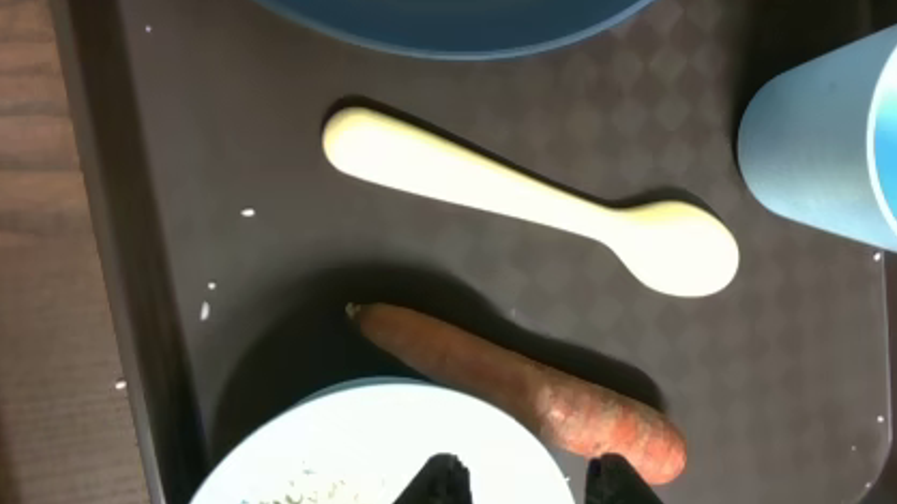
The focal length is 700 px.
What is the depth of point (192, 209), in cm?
22.0
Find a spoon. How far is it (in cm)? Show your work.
Position in the image: (670, 241)
Opposite edges: (322, 143), (738, 267)
Span in the image = √((738 - 322)² + (267 - 143)²) = 434 px
True span ≈ 15.9 cm
Distance from the camera = focal length · true span / span in the image = 700 · 15.9 / 434 = 25.6 cm
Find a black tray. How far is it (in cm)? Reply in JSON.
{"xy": [784, 363], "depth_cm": 28.5}
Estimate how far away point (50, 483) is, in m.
0.220
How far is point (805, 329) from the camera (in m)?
0.285
